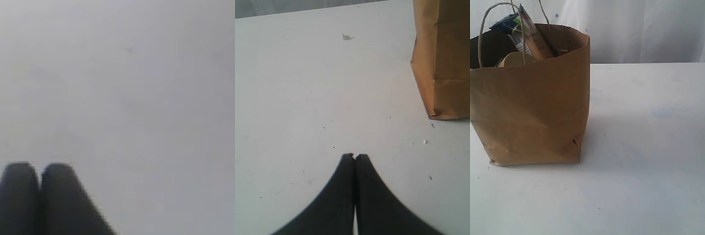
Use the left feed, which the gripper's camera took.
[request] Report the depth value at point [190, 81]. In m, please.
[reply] That's 0.416m.
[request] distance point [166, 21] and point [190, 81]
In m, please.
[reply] ~0.081m
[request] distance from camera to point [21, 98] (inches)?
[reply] Maybe 15.7in.
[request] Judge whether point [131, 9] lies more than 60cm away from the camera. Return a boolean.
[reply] false
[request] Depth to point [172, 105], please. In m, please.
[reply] Approximately 0.397m.
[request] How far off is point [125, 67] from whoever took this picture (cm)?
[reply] It's roughly 42.8cm from the lens.
